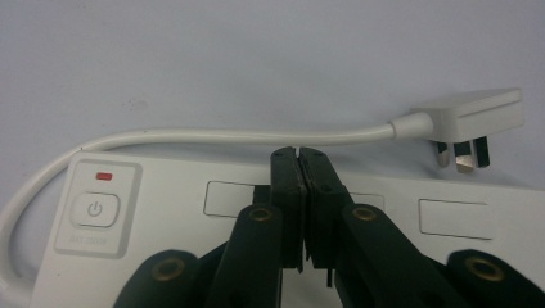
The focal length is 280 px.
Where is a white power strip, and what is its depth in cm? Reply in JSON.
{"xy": [144, 205], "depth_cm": 11.6}
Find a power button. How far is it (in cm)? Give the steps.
Location: (95, 208)
Opposite edges: (73, 209), (118, 209)
Apparent size = 118 - 73 = 45 px
True size ≈ 1.9 cm
Depth = focal length * true size / apparent size = 280 * 1.9 / 45 = 11.8 cm
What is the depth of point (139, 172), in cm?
11.9
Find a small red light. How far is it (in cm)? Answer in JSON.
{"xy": [103, 176], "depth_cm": 11.7}
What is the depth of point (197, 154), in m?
0.147
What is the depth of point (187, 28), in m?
0.167
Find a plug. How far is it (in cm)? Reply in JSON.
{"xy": [473, 114], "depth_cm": 11.4}
